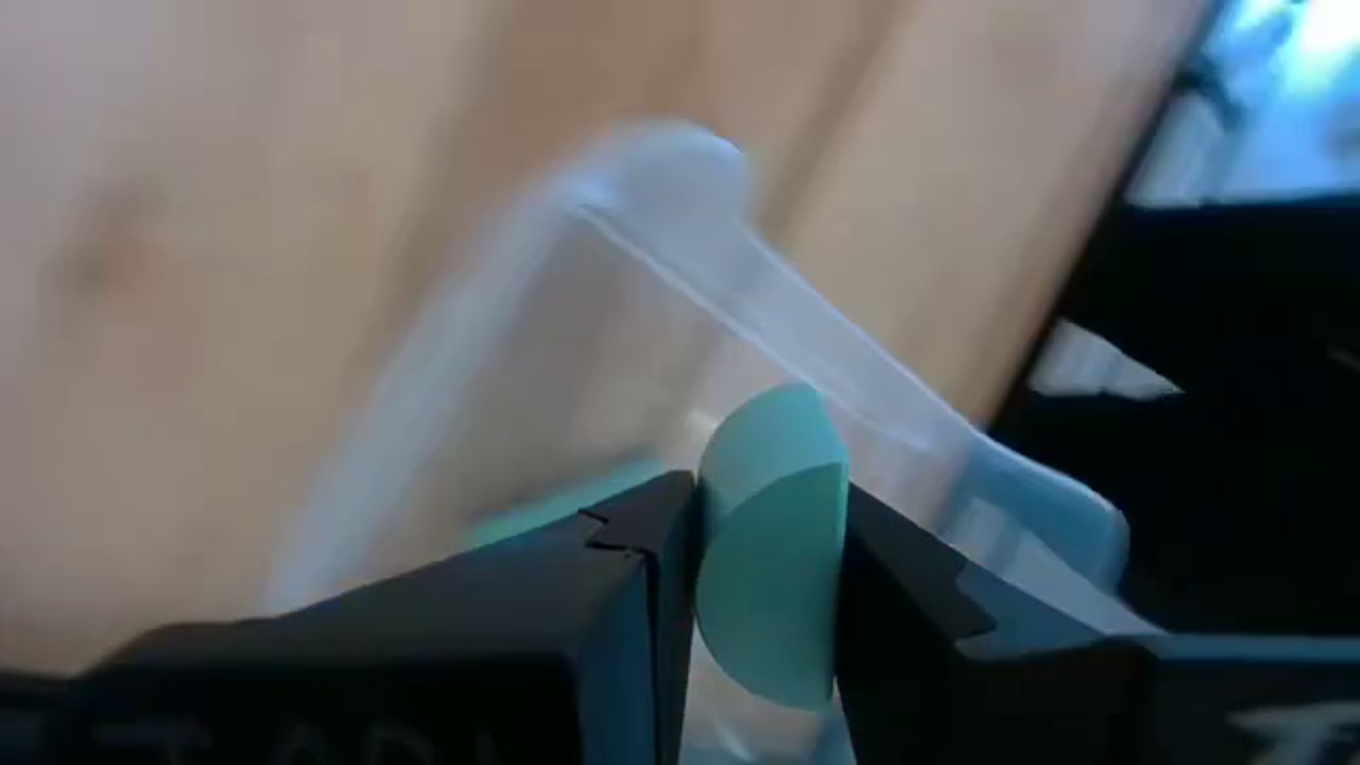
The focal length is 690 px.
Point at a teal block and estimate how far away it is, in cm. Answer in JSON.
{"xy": [770, 540], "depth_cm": 8.2}
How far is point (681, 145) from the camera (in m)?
0.18
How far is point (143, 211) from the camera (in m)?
0.13
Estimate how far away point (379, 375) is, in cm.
16.2
